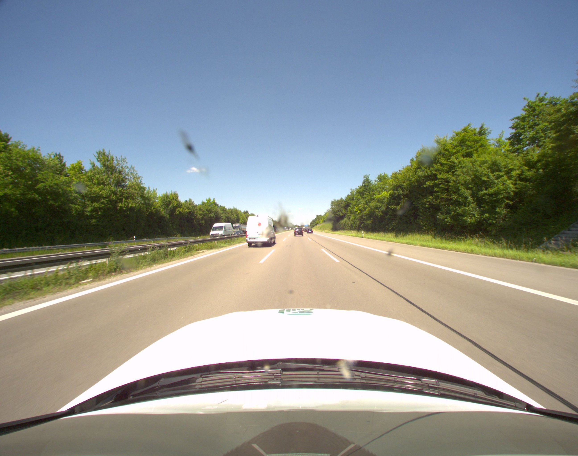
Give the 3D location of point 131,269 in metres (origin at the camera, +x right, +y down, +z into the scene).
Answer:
(-6.51, 1.68, 8.68)

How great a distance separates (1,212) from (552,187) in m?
47.0

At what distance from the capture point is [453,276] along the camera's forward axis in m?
6.55

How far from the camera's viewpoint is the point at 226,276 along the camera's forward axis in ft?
23.0

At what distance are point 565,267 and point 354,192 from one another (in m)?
52.9

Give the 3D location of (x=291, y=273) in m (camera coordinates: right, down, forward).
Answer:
(-0.05, 1.56, 7.33)

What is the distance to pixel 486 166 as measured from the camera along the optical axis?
14.9m

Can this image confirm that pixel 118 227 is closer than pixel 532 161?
No

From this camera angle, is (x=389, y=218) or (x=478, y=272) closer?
(x=478, y=272)

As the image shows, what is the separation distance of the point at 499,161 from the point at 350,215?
41.7m

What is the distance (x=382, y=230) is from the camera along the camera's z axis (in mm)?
34412

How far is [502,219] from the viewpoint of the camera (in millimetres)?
14847

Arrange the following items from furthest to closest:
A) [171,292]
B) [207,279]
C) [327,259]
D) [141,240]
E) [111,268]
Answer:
[141,240] > [327,259] > [111,268] > [207,279] > [171,292]

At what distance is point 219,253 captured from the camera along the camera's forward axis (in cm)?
1358

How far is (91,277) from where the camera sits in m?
6.92

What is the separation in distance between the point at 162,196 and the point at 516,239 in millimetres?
57094

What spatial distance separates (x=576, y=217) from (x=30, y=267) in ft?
79.2

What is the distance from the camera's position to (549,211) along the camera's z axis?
12684 mm

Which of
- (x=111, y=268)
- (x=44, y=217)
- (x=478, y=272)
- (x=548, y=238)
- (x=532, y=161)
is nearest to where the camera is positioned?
(x=478, y=272)

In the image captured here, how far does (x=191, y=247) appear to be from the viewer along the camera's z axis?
1505 cm

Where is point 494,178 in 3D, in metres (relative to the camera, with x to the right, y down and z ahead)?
(13.73, -3.28, 14.74)

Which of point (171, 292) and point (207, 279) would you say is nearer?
point (171, 292)

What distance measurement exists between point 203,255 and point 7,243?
25.9 metres
